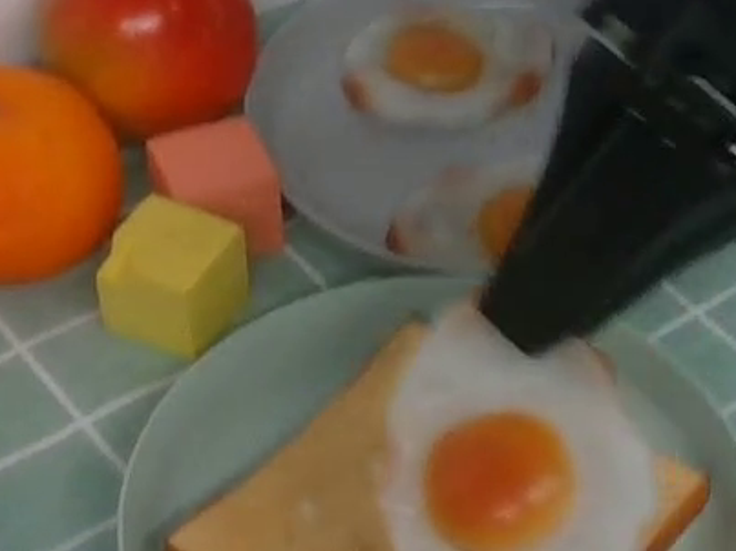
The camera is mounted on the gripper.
Question: What depth would a depth sensor at the camera report for the spot at pixel (0, 467)? I need it in inches. Leave out the unit.
Answer: 20.4

Question: Of the two, the spot at pixel (391, 345) and the spot at pixel (707, 62), which is closest to the camera?
Answer: spot at pixel (707, 62)

Question: Am I right that the spot at pixel (532, 230) is closer to the camera than the spot at pixel (63, 398), or not? Answer yes or no.
Answer: Yes.

Question: The spot at pixel (391, 345) and the spot at pixel (63, 398): distance? I need it in inches. Leave out the unit.
Answer: 4.2

